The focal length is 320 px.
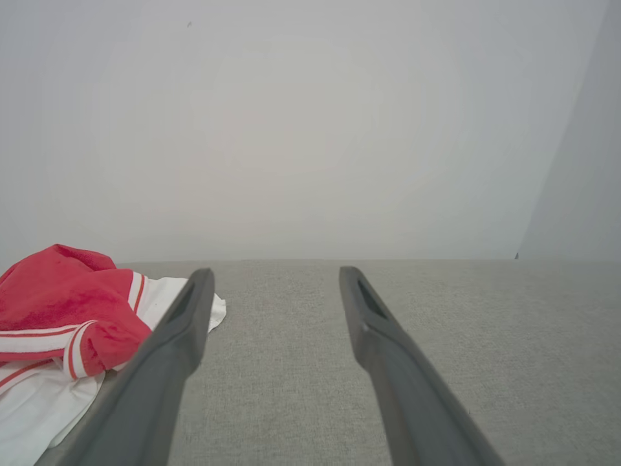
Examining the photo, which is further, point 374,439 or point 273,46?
point 273,46

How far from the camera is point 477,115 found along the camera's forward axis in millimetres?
647

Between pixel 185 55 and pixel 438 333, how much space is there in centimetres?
54.8

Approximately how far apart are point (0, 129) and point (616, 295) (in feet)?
3.25

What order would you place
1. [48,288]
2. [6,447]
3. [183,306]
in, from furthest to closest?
1. [48,288]
2. [6,447]
3. [183,306]

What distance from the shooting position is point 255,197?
25.18 inches

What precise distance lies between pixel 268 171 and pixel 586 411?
53.7cm

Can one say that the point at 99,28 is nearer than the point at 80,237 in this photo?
Yes

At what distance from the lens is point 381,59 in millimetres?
565

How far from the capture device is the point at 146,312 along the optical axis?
1.019 ft

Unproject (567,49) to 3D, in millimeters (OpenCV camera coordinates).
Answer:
(497, -354, 621)

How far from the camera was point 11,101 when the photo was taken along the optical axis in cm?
47.7

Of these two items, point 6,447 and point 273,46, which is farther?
point 273,46

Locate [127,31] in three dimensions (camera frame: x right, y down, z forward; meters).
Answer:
(-0.293, -0.324, 0.467)

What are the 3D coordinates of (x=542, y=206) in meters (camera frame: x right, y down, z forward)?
(0.545, -0.062, 0.782)

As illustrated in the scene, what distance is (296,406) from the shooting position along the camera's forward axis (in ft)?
0.83

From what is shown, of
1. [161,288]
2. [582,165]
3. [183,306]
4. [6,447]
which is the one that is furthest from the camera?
[582,165]

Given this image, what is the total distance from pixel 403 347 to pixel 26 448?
29.1cm

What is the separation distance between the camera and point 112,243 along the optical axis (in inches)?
24.74

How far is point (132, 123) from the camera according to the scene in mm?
532

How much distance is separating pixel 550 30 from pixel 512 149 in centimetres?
22.6

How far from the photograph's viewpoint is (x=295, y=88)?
1.830 ft

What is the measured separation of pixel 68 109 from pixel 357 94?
514mm
